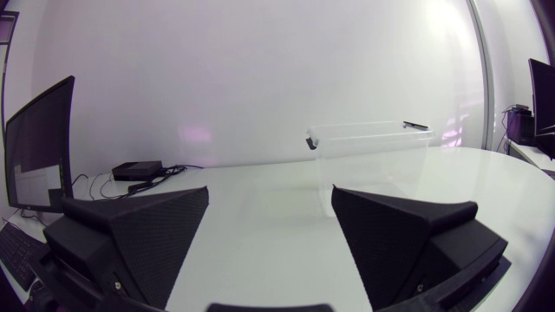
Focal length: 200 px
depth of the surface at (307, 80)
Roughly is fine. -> That's 29 inches.
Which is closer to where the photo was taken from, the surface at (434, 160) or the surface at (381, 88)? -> The surface at (434, 160) is closer to the camera.
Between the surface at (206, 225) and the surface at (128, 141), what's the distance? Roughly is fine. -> That's roughly 29 inches.
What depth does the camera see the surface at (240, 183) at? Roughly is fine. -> It's roughly 25 inches from the lens.
